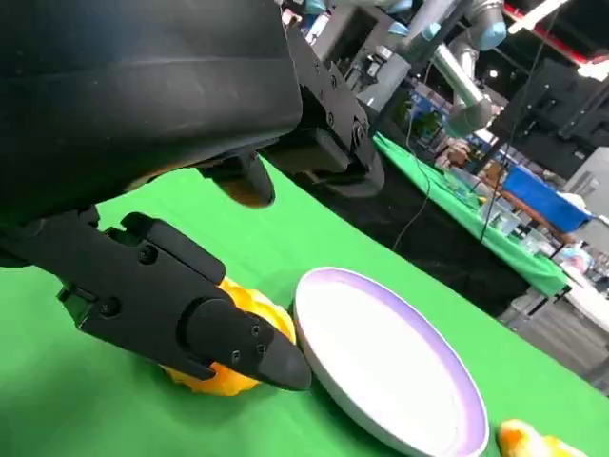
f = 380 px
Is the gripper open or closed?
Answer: The gripper is open.
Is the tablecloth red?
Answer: No, it's green.
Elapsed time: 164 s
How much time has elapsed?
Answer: 164 seconds have elapsed.
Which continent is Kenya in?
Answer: Kenya is in Africa.
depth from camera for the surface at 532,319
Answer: 1.05 meters
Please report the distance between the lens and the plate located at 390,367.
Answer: 0.33 meters
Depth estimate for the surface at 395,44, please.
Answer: 1.59 meters
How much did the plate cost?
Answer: I can't tell the plate's price from the photo.
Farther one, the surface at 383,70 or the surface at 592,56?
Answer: the surface at 592,56
